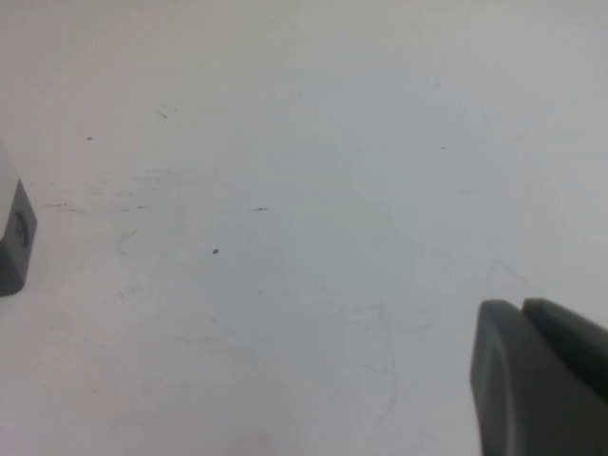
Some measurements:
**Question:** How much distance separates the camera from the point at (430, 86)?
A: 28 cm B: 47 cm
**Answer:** B

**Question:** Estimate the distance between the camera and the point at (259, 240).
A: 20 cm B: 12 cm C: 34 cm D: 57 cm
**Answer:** C

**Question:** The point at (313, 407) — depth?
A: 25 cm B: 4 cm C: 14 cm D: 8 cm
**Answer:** A

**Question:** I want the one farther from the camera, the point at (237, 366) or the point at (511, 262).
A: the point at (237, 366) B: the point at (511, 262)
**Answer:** B

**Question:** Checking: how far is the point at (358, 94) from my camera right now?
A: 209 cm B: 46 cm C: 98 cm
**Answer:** B

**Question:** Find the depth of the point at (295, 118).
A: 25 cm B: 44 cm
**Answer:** B

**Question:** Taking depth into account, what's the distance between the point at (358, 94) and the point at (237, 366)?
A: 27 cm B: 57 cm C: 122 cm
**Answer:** A

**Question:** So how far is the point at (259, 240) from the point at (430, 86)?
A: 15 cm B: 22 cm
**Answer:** B

